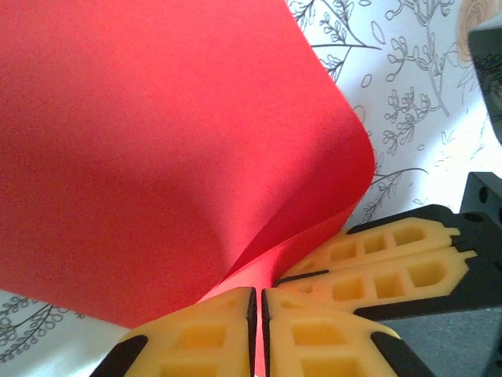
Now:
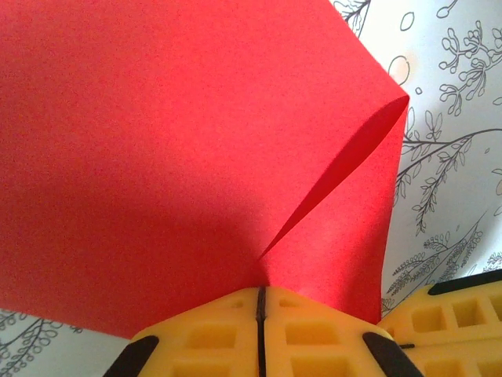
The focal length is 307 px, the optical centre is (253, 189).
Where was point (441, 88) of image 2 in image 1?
[384, 133]
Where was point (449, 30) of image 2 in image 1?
[393, 91]
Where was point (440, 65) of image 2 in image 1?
[385, 116]
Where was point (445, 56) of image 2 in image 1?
[389, 110]
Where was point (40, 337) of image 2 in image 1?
[47, 320]
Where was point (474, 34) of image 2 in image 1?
[409, 96]
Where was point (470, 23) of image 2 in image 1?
[407, 87]
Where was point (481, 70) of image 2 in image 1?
[411, 123]
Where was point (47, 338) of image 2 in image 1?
[53, 322]
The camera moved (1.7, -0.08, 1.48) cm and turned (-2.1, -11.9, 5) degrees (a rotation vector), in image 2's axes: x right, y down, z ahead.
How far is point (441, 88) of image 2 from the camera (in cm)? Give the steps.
In image 1: (384, 133)
Lens distortion: small
Corrected for the turn = (384, 133) rotated by (2.1, 11.9, -5) degrees = (463, 98)
Disparity in x = 463 - 441 = 22 px
Pixels from centre = 463 - 253 = 210 px
Depth = (focal length × move right - pixels from centre × move ahead) / disparity = (307 × 1.7 - 210 × 1.48) / 22 = (521.9 - 310.8) / 22 = 211.1 / 22 = 9.6 cm
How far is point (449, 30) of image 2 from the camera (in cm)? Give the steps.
In image 1: (393, 91)
Lens distortion: small
Corrected for the turn = (393, 91) rotated by (2.1, 11.9, -5) degrees = (471, 48)
Disparity in x = 471 - 449 = 22 px
Pixels from centre = 471 - 253 = 218 px
Depth = (focal length × move right - pixels from centre × move ahead) / disparity = (307 × 1.7 - 218 × 1.48) / 22 = (521.9 - 322.64) / 22 = 199.26 / 22 = 9.1 cm
